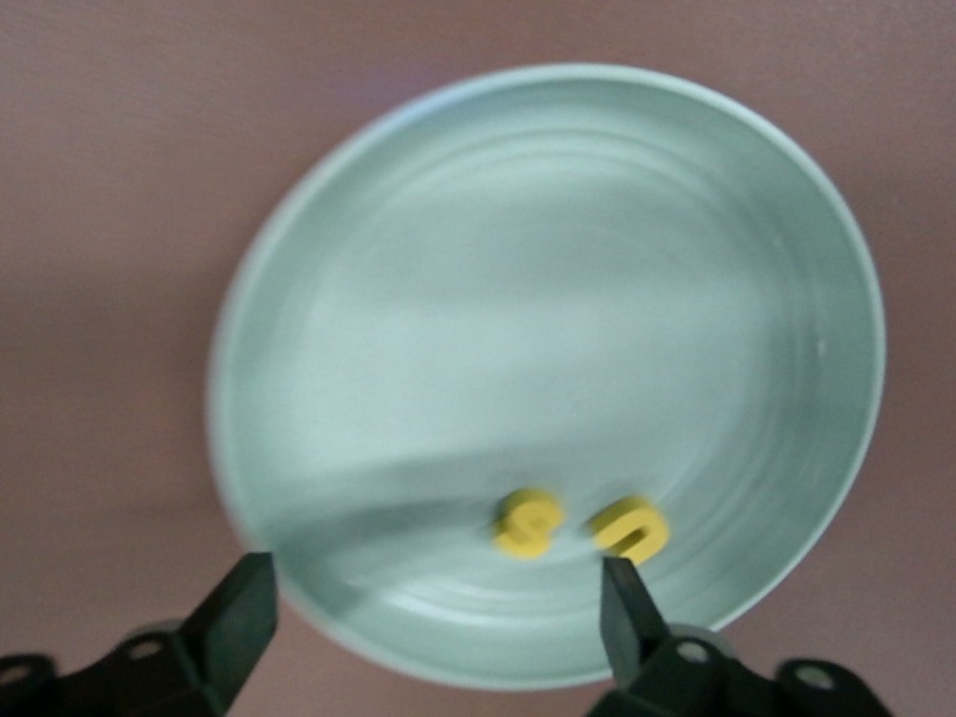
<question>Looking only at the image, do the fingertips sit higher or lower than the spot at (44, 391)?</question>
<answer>The fingertips are lower in the image.</answer>
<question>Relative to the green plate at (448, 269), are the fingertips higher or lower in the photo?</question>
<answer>The fingertips are lower in the photo.</answer>
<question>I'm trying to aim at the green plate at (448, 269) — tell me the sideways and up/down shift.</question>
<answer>0.1cm right and 8.5cm up, roughly.</answer>
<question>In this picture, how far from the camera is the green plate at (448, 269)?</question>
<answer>I'd estimate 17.1cm.</answer>
